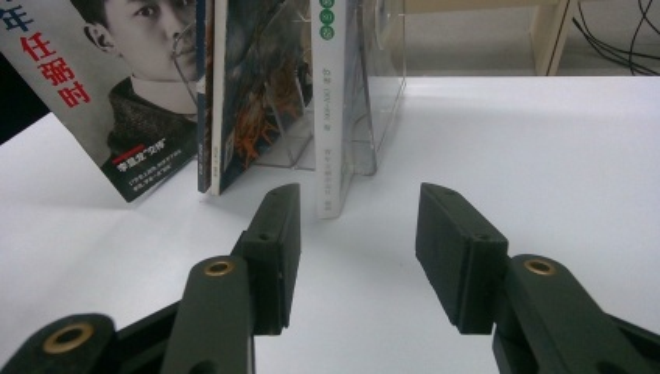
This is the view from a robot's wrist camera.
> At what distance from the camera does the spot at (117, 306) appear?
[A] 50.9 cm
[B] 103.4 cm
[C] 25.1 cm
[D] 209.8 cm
[C]
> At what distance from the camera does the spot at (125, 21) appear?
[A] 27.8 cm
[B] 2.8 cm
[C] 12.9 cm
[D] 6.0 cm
[A]
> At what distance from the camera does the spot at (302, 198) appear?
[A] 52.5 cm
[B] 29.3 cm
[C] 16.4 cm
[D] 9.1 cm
[B]
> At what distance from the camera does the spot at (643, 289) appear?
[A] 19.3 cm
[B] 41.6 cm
[A]
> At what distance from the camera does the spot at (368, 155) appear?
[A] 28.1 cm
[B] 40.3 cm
[A]
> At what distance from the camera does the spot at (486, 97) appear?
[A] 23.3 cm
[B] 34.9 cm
[B]
